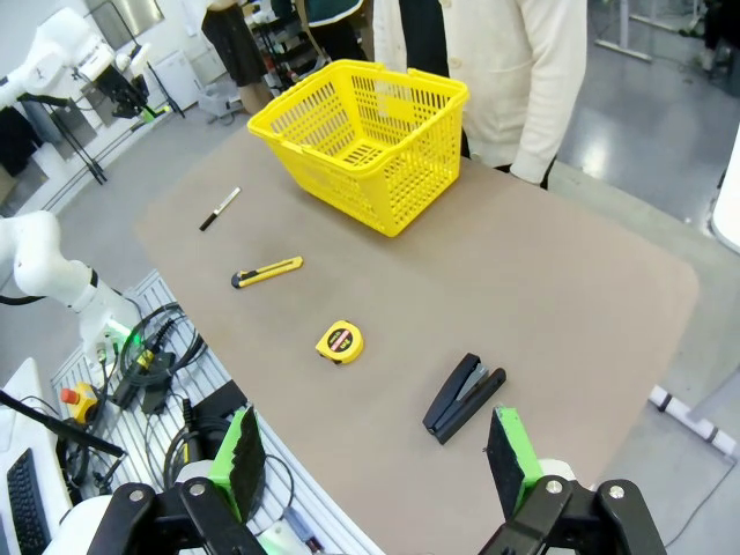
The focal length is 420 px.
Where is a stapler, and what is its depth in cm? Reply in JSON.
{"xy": [471, 382], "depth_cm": 51.2}
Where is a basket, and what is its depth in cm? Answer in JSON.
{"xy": [365, 135], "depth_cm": 89.0}
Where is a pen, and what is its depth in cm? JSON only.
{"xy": [227, 201], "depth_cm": 93.2}
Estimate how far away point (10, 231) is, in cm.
66.0
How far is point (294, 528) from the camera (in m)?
0.603
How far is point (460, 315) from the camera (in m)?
0.597
